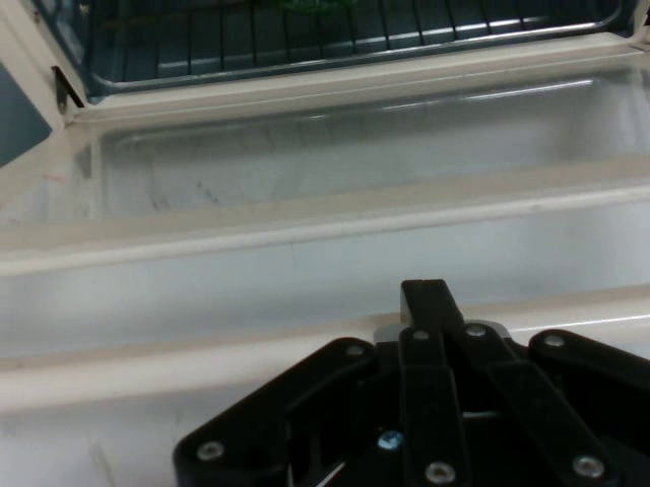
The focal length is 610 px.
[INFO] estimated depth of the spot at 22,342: 16.5 inches
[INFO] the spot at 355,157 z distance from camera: 18.5 inches
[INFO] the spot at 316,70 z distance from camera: 18.0 inches
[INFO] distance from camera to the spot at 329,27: 18.6 inches
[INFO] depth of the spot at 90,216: 18.3 inches
